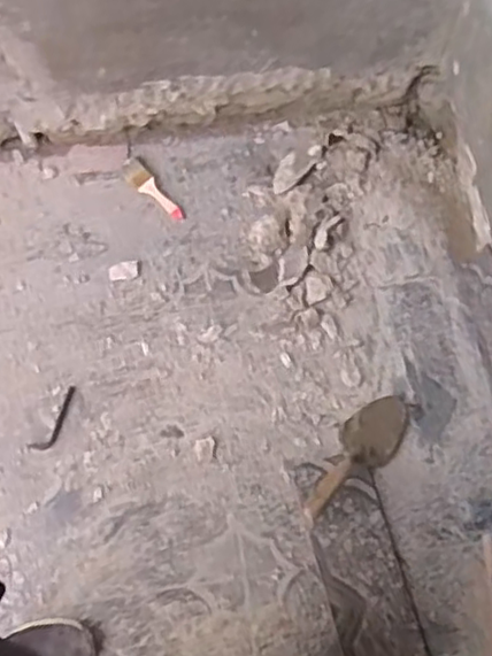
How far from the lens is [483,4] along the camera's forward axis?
1210 mm

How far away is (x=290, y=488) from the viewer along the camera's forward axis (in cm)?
133.3

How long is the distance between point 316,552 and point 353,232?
0.603 meters

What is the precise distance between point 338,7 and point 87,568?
1.015m

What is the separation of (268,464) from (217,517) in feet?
0.412

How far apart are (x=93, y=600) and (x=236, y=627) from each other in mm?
237

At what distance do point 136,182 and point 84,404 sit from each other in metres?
0.447

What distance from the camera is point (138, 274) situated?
57.78 inches

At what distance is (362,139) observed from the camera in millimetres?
1549

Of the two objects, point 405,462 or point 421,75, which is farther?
point 421,75

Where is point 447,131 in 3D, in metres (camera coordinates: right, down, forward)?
(0.406, -0.396, 1.545)

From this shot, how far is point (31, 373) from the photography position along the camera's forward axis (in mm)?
1406

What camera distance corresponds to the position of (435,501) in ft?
4.369

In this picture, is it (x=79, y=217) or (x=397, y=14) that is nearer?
(x=397, y=14)

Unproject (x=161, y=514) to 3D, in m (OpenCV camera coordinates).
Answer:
(-0.145, 0.319, 1.327)

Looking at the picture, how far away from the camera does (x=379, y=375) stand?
1413 millimetres

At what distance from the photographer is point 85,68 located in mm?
1298

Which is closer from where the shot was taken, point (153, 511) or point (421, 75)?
point (153, 511)

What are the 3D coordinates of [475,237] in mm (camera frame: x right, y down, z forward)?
(443, -176, 1486)

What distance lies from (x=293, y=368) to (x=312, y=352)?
4.6 centimetres

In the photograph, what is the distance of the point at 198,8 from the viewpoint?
1225 mm
